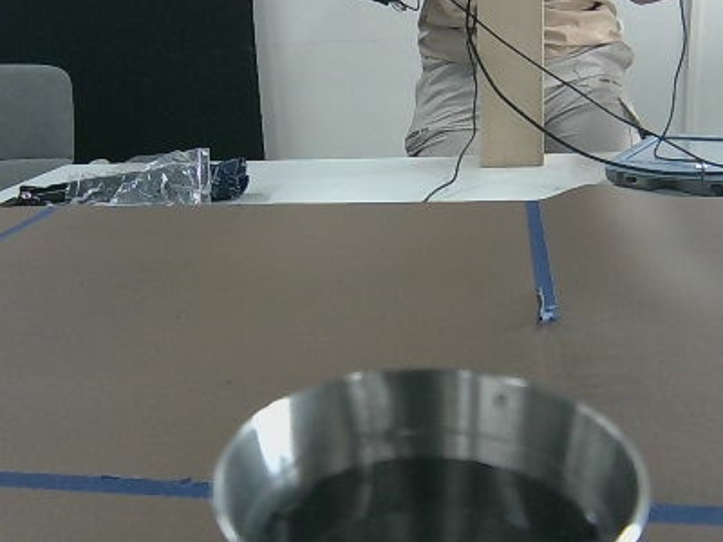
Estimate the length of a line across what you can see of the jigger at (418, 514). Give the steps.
Real size ≈ 4.7 cm
Endpoints: (215, 514), (646, 514)
Size in pixels = 646 - 215 = 431 px
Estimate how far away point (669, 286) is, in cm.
46.0
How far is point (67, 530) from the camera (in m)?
0.282
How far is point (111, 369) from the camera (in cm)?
40.1
